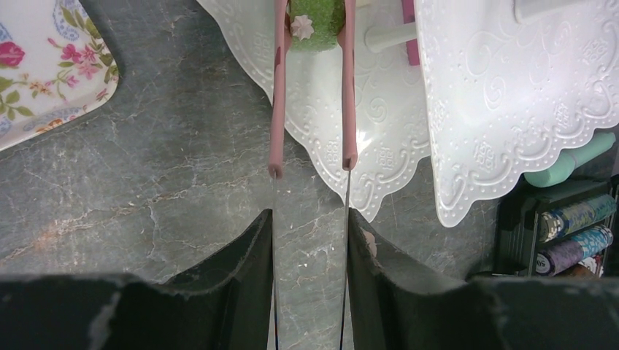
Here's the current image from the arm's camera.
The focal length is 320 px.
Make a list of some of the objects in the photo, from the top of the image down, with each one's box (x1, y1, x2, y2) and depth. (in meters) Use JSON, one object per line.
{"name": "white floral tray", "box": [0, 0, 118, 150], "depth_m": 0.183}
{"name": "white embossed tray", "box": [415, 0, 619, 227], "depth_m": 0.182}
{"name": "white embossed tray", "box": [198, 0, 429, 220], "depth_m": 0.308}
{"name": "pink block", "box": [401, 0, 420, 66], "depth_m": 0.301}

